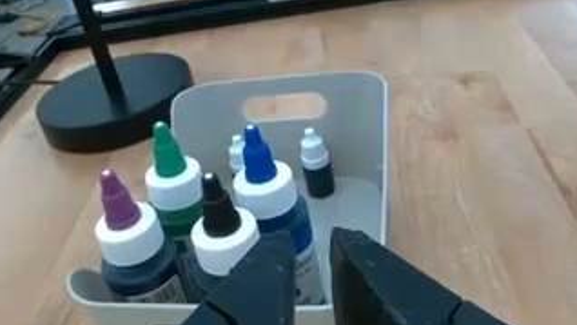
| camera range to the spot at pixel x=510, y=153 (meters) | 0.411 |
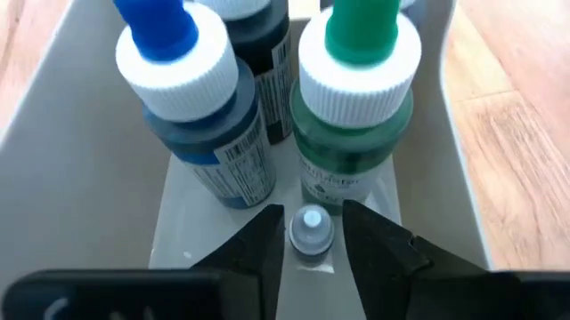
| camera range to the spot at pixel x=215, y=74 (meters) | 0.068 |
